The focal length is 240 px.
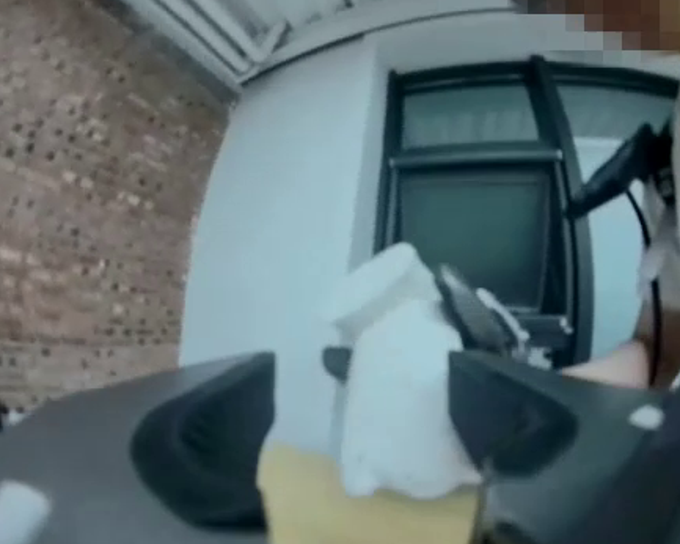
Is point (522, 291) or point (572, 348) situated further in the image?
point (522, 291)

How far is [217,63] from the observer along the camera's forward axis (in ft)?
3.819

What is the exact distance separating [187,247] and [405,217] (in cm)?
137.0

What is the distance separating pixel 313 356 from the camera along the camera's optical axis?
37.07 inches

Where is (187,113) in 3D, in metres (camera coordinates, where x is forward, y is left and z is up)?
(1.214, 1.026, 0.986)

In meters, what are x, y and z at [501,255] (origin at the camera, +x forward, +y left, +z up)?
(0.990, -0.776, 0.062)

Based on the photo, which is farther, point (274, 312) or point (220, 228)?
point (220, 228)

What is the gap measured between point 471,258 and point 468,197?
325 mm

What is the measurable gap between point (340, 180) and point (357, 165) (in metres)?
0.098

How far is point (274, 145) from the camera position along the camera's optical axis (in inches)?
48.16

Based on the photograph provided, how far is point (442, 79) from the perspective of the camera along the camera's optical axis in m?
1.138

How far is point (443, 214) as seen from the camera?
113.1 centimetres

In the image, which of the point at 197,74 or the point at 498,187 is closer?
the point at 498,187

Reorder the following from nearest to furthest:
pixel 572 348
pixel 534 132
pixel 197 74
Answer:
1. pixel 572 348
2. pixel 534 132
3. pixel 197 74

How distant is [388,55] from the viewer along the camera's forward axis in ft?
3.613

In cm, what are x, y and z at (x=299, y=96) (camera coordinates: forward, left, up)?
(120.6, 27.3, 105.4)

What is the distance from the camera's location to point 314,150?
1.075 m

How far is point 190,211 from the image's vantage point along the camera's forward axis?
4.588 ft

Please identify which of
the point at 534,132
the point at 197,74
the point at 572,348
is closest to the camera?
the point at 572,348

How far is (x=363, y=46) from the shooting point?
104.8 cm

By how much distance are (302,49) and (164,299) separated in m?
1.841

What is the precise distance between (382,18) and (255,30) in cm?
97.5

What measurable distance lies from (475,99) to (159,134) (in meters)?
1.947
